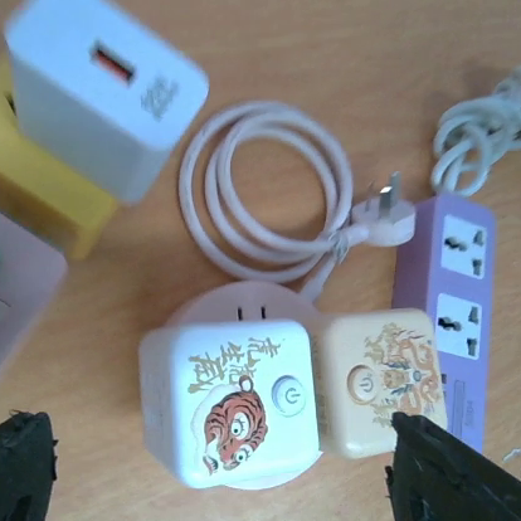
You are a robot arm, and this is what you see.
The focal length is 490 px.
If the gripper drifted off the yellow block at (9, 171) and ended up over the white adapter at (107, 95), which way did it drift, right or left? Right.
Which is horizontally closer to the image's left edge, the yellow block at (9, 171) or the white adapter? The yellow block.
